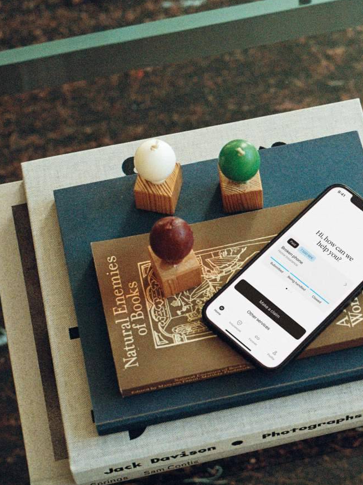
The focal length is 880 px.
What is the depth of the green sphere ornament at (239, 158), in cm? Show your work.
Opposite edges: (239, 139), (239, 183)
True size ~ 4.0 cm
Size in the image = 183 - 139 = 44 px
Distance = focal length * true size / size in the image = 880 * 4.0 / 44 = 80.0 cm
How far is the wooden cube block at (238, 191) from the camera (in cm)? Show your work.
Opposite edges: (220, 191), (263, 191)
True size ~ 4.0 cm
Size in the image = 263 - 220 = 43 px
Distance = focal length * true size / size in the image = 880 * 4.0 / 43 = 81.9 cm
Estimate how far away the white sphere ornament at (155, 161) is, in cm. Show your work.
Opposite edges: (155, 138), (155, 184)
True size ~ 4.1 cm
Size in the image = 184 - 138 = 46 px
Distance = focal length * true size / size in the image = 880 * 4.1 / 46 = 78.4 cm
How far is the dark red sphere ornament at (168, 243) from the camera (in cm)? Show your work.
Opposite edges: (171, 216), (171, 265)
True size ~ 4.1 cm
Size in the image = 265 - 216 = 49 px
Distance = focal length * true size / size in the image = 880 * 4.1 / 49 = 73.6 cm
